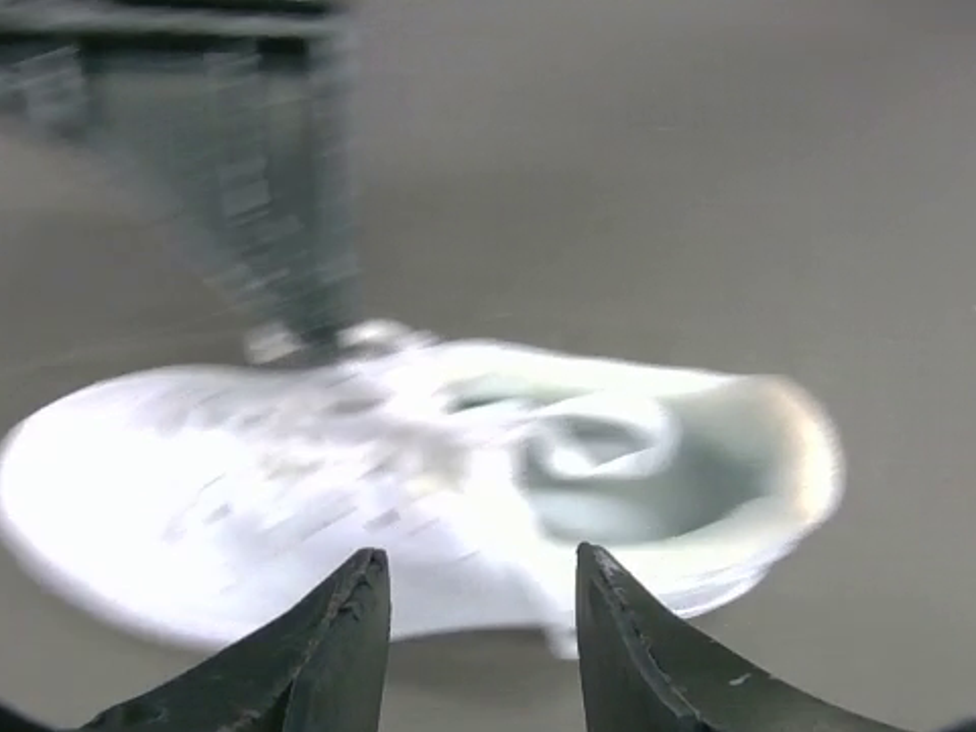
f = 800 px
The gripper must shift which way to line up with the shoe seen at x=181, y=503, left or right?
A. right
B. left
B

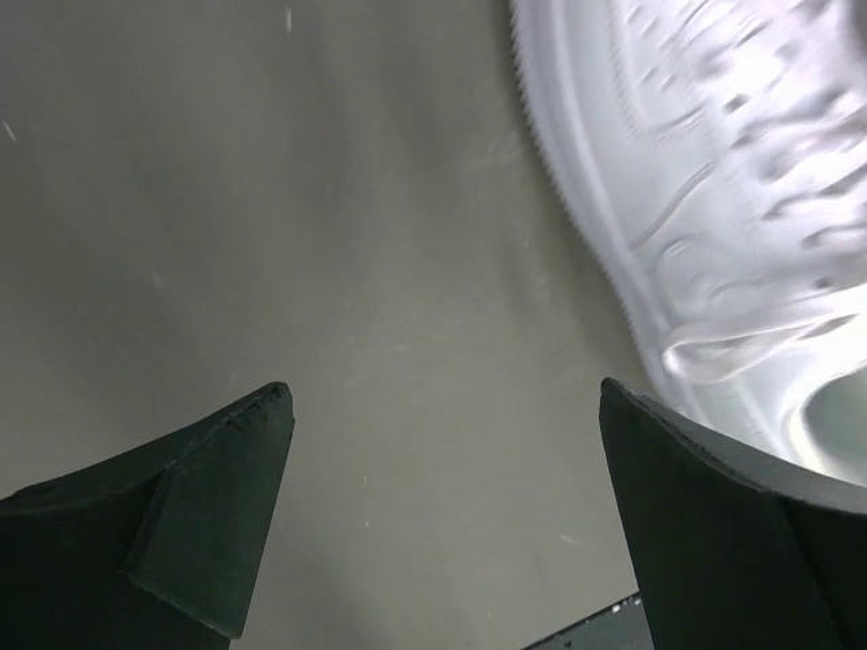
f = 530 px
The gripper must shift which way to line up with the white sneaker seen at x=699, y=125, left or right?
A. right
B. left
A

